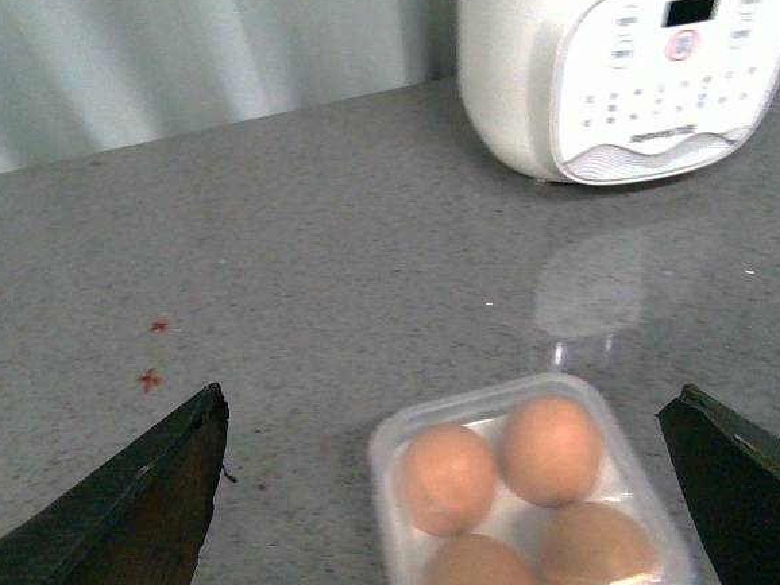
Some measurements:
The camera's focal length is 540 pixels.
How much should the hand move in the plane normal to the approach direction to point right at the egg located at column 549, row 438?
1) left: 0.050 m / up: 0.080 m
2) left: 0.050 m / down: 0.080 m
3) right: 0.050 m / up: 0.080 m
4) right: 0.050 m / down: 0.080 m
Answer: 4)
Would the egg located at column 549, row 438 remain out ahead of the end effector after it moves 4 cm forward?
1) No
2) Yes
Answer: 2)
